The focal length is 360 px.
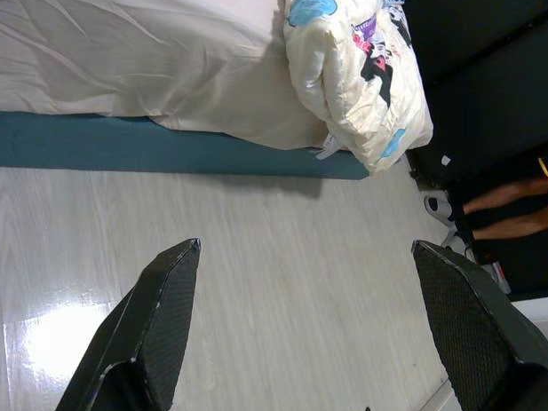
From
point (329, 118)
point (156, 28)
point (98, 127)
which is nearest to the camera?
point (156, 28)

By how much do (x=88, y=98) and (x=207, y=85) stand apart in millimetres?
187

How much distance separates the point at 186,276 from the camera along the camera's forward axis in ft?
0.33

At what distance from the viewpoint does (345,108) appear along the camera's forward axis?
68.1cm

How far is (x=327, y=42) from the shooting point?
53.8 centimetres

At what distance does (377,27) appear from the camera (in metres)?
0.85

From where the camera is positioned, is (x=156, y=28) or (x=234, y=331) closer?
(x=156, y=28)

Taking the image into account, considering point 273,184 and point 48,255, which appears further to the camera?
point 273,184

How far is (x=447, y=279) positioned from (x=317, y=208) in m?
1.20

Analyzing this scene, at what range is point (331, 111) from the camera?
68.5 centimetres

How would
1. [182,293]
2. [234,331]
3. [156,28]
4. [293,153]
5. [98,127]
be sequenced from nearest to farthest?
[182,293] < [156,28] < [98,127] < [234,331] < [293,153]

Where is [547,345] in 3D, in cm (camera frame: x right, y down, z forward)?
(5.3, 2.7, 6.7)

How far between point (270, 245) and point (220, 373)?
0.38m

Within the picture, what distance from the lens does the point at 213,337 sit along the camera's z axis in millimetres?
847

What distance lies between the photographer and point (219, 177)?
101.1cm

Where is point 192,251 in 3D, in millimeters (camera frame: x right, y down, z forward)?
(-24, 14, 106)

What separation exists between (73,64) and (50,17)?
7.8 cm

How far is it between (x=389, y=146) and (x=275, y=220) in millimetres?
415

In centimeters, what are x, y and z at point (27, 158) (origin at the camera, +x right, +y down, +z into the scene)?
(-45.9, -8.8, 66.0)

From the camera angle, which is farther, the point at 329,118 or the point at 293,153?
the point at 293,153

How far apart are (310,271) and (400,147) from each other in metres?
0.48

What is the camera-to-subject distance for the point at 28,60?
1.488ft

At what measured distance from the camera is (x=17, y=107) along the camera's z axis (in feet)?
1.69
